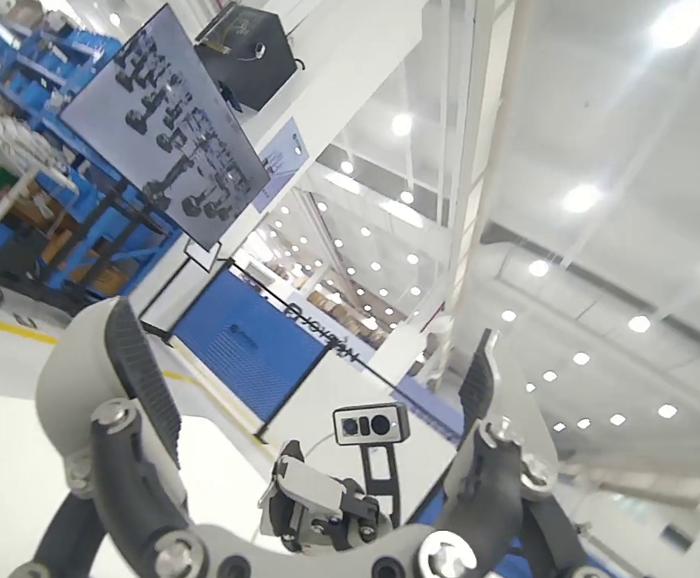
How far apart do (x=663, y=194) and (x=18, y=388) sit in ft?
22.328

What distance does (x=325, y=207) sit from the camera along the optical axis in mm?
7578

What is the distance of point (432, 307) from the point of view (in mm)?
7610

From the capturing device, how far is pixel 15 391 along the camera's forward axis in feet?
4.532

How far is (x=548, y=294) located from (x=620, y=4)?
165.27 inches

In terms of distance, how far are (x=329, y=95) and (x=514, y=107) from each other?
3718 millimetres

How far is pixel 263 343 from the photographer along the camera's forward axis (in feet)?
11.668

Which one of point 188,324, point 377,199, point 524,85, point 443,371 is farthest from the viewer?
point 443,371

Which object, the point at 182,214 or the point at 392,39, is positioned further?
the point at 392,39

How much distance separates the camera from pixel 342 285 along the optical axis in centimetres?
814.9

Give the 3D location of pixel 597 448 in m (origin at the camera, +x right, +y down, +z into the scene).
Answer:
(4.812, 3.085, 7.098)

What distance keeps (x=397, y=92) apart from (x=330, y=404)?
498.0 centimetres

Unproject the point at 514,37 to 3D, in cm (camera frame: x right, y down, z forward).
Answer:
(241.0, -367.9, 569.5)

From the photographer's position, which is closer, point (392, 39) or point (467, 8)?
point (392, 39)

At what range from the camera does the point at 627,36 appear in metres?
4.689

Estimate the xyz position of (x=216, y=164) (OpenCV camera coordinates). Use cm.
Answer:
(-94.7, -88.7, 260.3)

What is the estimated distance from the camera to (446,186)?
7.076 meters

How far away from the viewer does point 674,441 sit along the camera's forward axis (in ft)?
19.118

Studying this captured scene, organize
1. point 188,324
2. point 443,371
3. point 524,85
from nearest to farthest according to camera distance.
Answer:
point 188,324
point 524,85
point 443,371

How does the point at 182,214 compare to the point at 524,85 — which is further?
the point at 524,85

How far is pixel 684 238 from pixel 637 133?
1.499m

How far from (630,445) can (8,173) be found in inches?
371.23

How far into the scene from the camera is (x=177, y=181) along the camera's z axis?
241.0 centimetres
